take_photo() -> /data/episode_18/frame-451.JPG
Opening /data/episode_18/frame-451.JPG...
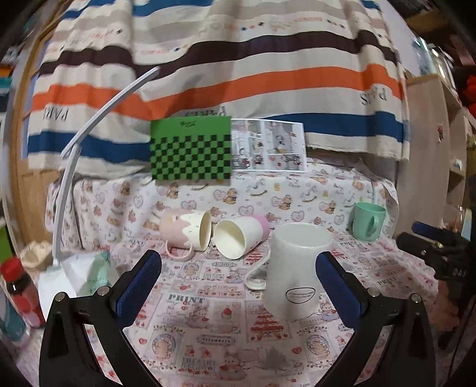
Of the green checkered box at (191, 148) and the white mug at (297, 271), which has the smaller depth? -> white mug
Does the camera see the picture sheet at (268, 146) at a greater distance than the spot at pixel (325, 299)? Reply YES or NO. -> YES
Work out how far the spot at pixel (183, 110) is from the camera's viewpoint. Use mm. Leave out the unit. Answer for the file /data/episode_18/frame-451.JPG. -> 421
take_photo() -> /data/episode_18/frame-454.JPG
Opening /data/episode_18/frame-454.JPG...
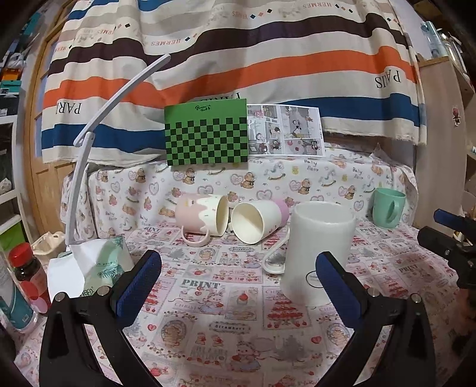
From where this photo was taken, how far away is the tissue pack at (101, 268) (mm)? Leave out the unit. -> 164
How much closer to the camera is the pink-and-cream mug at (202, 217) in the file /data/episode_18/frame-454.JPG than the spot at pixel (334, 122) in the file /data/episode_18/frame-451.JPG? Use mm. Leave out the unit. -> 100
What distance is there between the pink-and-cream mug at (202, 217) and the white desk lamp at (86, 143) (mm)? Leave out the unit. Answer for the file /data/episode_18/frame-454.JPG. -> 251
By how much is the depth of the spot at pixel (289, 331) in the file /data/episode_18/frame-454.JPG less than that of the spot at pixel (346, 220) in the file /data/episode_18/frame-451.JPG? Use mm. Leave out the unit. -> 299
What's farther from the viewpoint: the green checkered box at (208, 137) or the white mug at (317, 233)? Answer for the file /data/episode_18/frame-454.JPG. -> green checkered box
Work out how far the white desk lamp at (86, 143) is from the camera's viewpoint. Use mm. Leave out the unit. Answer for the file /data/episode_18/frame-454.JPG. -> 216
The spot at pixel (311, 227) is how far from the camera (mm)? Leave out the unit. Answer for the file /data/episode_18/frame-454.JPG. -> 162
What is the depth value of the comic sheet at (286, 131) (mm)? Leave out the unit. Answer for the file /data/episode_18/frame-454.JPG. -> 464
